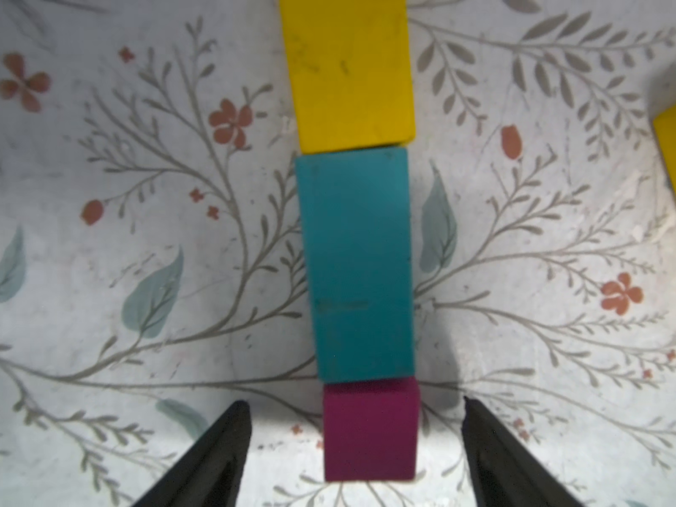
From the lens, the spot at pixel x=256, y=203 is about 87 mm away.
In this image, the depth of the spot at pixel x=251, y=428 is roughly 99 mm.
The distance between the lens and the spot at pixel x=556, y=303 is 90 mm.
Measured from the camera, the spot at pixel x=225, y=416 is 85 mm away.
